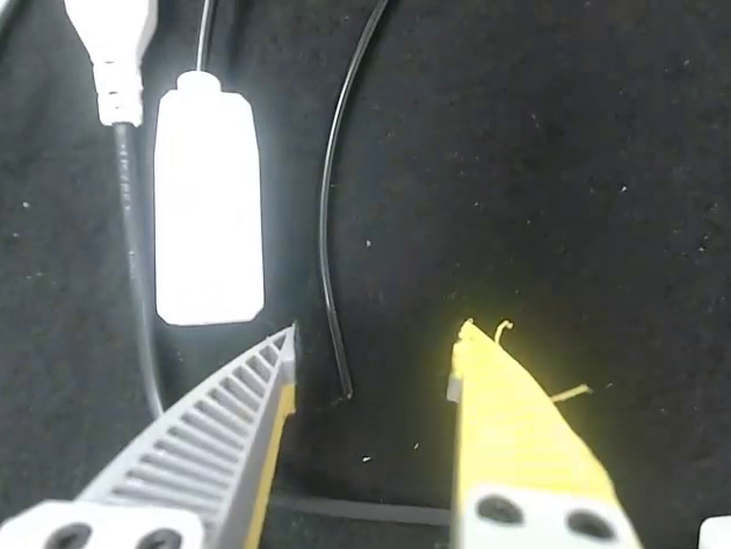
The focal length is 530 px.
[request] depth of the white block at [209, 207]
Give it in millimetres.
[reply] Approximately 117 millimetres
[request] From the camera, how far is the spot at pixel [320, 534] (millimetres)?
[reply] Approximately 140 millimetres
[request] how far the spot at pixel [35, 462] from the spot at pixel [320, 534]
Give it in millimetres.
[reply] Approximately 74 millimetres
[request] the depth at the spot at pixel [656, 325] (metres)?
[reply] Approximately 0.162 metres
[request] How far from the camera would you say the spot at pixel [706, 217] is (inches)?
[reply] Approximately 6.6 inches
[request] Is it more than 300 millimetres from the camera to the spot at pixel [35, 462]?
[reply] Nope
